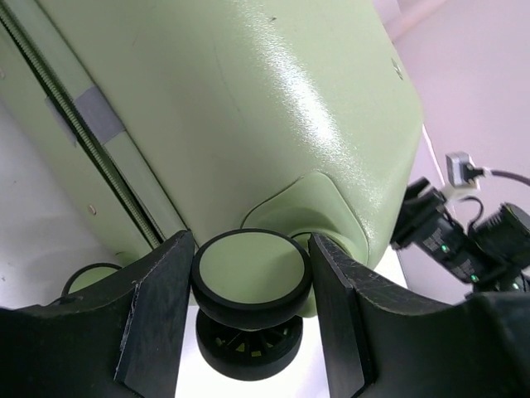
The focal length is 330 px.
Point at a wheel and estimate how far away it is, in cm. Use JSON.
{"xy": [251, 274], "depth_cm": 13.8}
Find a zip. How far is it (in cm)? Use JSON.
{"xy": [52, 86], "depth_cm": 20.1}
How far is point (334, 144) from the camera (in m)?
0.198
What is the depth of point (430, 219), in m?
0.423
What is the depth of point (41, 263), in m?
0.268
